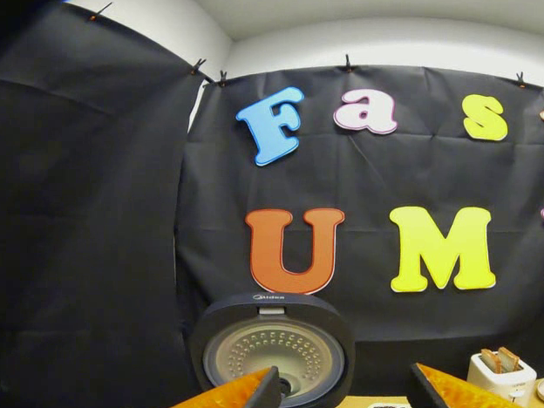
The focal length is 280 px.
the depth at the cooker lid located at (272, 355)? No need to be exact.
313 mm
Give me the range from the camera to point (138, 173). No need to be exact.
865 mm
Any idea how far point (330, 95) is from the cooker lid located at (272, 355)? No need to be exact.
1042 mm
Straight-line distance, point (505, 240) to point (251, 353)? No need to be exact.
860 mm
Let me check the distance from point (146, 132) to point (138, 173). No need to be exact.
172 mm
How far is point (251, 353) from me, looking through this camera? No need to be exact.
312 mm
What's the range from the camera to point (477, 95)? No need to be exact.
845 mm
